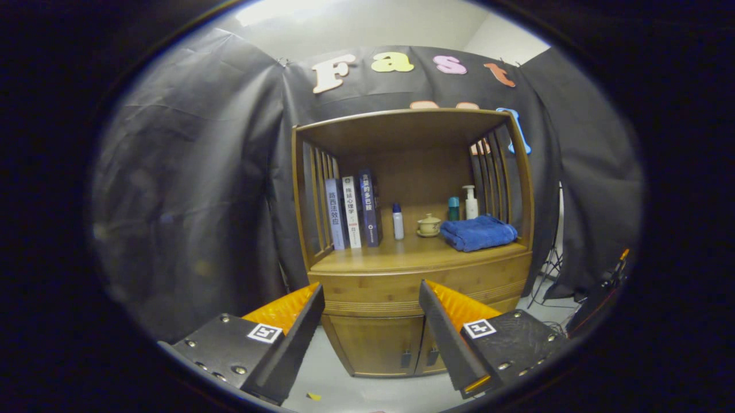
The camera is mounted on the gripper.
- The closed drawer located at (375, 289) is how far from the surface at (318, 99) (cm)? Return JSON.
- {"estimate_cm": 95.2}
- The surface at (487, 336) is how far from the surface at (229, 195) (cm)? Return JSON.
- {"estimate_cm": 74.0}
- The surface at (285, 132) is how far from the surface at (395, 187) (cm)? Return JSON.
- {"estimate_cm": 61.1}
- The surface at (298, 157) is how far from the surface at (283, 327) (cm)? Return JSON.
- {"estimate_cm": 41.7}
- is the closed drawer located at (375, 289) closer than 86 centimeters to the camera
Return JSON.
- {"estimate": true}
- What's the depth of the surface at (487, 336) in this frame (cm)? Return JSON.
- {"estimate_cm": 5.4}
